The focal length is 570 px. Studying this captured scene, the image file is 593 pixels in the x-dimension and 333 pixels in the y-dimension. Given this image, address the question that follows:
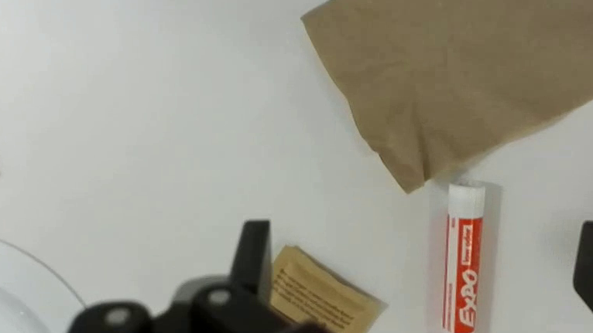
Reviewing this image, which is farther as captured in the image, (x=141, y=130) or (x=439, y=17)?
(x=141, y=130)

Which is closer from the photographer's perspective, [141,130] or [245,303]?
[245,303]

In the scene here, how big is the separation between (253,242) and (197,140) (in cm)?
17.4

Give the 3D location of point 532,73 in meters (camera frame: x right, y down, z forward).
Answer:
(0.119, -0.047, 0.285)

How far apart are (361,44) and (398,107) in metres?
0.04

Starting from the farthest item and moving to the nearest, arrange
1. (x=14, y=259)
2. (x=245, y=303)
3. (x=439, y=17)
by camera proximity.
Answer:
(x=14, y=259) → (x=439, y=17) → (x=245, y=303)

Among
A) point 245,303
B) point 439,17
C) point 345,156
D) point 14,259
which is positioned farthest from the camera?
point 14,259

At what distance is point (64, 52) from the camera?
303mm

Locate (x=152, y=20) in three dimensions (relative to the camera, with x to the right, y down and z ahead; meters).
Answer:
(-0.074, -0.075, 0.297)

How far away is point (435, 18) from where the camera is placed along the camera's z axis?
0.28 metres

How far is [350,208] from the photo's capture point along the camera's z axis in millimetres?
307

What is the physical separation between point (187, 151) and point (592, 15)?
218 millimetres

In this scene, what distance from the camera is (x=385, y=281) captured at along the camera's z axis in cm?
31.4

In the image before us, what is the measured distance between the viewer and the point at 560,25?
28.0 centimetres

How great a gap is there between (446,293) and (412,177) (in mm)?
71

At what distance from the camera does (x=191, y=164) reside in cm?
30.9

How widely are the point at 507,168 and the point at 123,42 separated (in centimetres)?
21.2

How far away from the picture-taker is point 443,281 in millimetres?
312

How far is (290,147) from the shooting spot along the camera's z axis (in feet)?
1.00

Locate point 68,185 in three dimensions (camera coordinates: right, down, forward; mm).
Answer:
(-125, 10, 316)

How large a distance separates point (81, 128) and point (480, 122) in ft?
0.69

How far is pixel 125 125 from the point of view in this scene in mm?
308

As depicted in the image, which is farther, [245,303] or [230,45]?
[230,45]
